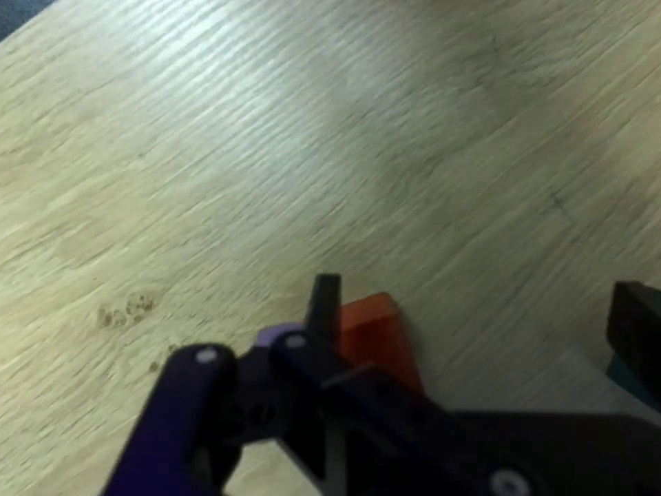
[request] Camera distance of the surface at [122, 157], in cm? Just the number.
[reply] 22
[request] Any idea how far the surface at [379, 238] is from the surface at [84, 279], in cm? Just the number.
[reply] 13
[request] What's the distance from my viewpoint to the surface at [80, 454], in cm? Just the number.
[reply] 24
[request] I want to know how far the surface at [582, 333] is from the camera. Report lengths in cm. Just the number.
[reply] 23
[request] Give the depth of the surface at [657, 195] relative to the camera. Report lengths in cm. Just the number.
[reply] 23
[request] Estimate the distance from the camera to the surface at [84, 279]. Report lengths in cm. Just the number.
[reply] 23
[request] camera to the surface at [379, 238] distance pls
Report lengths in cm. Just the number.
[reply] 23
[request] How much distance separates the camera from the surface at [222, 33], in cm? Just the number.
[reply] 22
